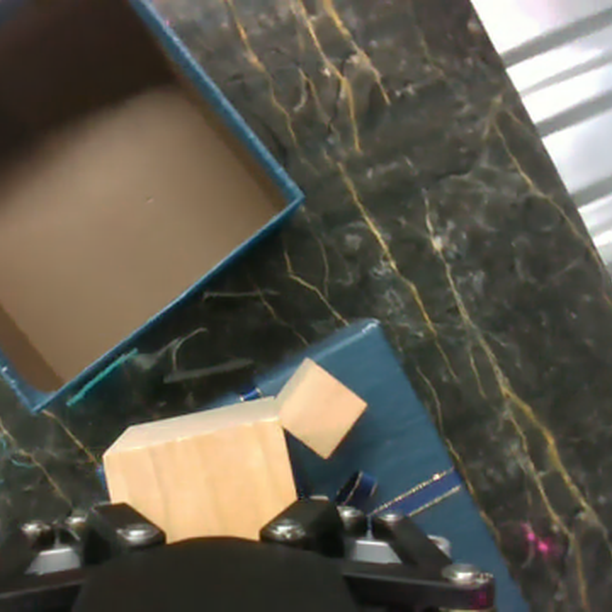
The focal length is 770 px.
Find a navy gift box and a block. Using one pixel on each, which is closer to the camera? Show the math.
Navy gift box: pixel (63, 175), depth ≈ 38.5 cm
Block: pixel (320, 408), depth ≈ 32.5 cm
Comparison: 32.5 < 38.5
Closer: block
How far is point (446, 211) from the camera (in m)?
0.390
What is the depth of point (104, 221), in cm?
38.5
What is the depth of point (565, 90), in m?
0.392
